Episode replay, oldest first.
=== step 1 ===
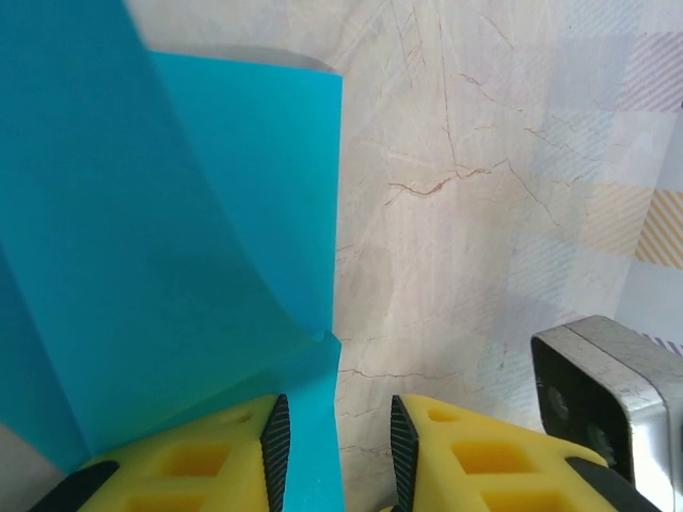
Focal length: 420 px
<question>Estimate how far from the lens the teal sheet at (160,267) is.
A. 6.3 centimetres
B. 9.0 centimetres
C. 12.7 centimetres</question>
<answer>A. 6.3 centimetres</answer>
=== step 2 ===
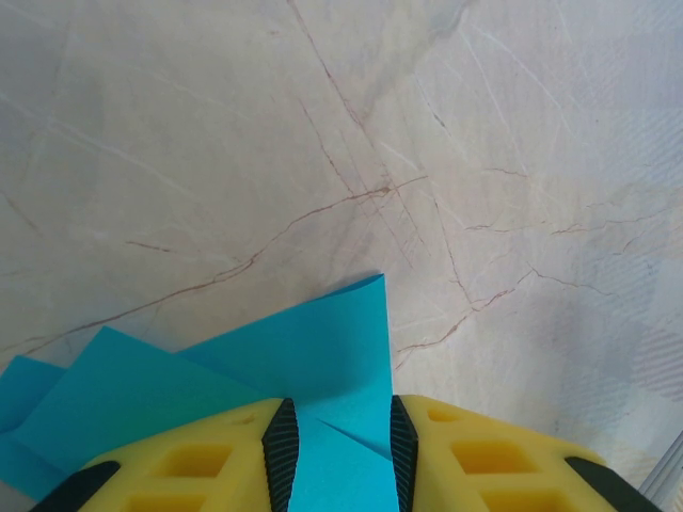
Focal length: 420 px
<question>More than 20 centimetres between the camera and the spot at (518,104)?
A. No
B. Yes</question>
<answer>A. No</answer>
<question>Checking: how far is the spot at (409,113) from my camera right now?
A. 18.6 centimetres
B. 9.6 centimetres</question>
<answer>B. 9.6 centimetres</answer>
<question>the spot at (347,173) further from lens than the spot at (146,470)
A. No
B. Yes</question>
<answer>B. Yes</answer>
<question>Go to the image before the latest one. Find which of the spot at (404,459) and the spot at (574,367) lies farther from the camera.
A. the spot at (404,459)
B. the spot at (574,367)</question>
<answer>B. the spot at (574,367)</answer>
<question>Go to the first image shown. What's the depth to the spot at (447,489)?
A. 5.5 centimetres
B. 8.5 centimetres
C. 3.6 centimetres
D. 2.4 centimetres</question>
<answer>A. 5.5 centimetres</answer>
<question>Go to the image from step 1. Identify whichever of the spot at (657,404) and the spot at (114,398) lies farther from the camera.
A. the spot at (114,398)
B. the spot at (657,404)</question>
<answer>B. the spot at (657,404)</answer>
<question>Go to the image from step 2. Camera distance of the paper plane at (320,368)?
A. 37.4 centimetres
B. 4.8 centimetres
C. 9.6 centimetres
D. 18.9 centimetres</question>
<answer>C. 9.6 centimetres</answer>
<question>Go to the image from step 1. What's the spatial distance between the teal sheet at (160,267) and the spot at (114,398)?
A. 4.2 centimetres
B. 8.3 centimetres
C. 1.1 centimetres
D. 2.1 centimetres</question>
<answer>D. 2.1 centimetres</answer>
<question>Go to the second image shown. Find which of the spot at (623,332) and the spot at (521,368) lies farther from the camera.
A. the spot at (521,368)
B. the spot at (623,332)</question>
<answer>B. the spot at (623,332)</answer>
